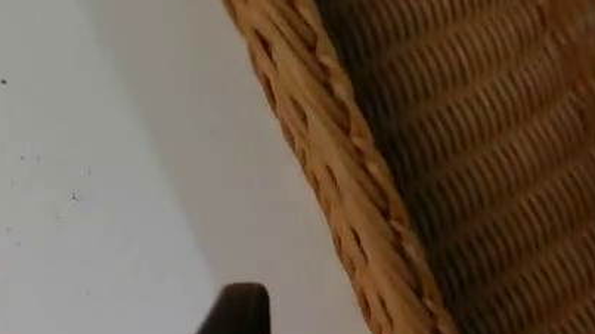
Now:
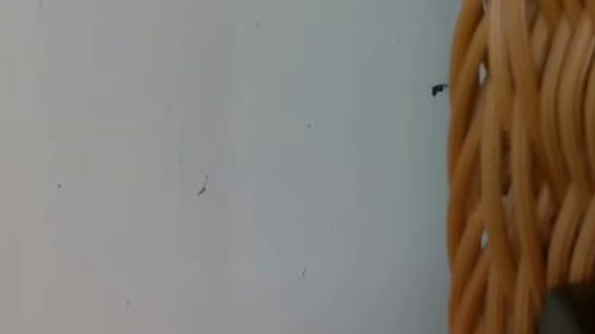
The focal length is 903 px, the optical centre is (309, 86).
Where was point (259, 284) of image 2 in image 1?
out of view
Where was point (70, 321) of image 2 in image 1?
out of view
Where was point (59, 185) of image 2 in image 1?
out of view
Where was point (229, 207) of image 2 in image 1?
out of view
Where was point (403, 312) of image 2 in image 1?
out of view
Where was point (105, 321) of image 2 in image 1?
out of view
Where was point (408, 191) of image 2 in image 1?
out of view
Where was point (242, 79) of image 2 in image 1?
out of view
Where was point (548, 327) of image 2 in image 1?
on the gripper
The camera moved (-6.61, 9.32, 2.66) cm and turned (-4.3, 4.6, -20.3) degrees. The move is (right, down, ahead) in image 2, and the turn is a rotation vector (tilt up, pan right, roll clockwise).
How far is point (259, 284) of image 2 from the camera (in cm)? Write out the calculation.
Same point in image 1: out of view, so can't triangulate
Depth by eye ~ 27.6 cm
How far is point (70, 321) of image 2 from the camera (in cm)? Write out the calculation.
Same point in image 1: out of view, so can't triangulate
Depth by eye ~ 24.0 cm
